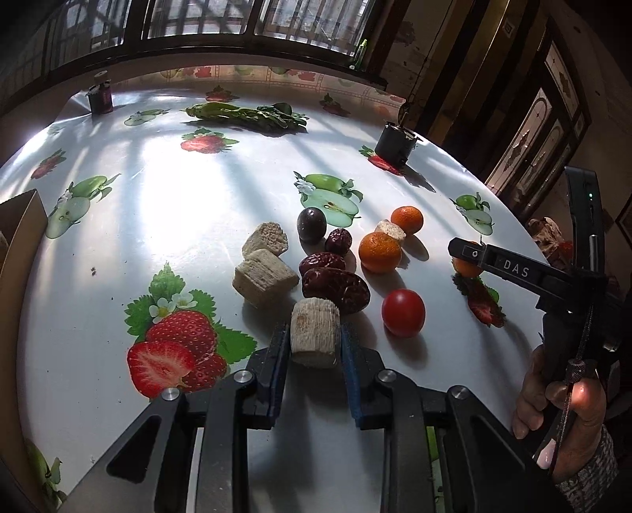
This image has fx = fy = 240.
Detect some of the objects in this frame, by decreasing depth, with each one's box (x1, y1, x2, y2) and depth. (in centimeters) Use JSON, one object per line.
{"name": "black cylindrical container", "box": [374, 122, 417, 169], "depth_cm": 33.7}
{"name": "green leafy vegetable", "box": [185, 101, 308, 132], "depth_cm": 31.3}
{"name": "small orange fruit", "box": [390, 206, 424, 235], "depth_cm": 21.2}
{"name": "dark red dried date", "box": [324, 228, 352, 256], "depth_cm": 17.6}
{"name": "dark purple grape", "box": [297, 207, 327, 244], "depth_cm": 17.5}
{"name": "small orange fruit", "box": [358, 232, 401, 273], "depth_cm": 17.1}
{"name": "dark red dried date", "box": [299, 252, 346, 277], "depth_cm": 15.4}
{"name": "red cherry tomato", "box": [382, 289, 425, 338], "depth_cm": 14.2}
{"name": "dark red dried date", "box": [302, 268, 370, 315], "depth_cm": 13.5}
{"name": "green leafy vegetable", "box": [188, 289, 216, 323], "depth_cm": 13.1}
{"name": "green leafy vegetable", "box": [149, 262, 186, 302], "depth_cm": 13.0}
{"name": "green leafy vegetable", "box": [213, 322, 256, 364], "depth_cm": 12.2}
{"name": "green leafy vegetable", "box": [124, 295, 155, 343], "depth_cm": 11.1}

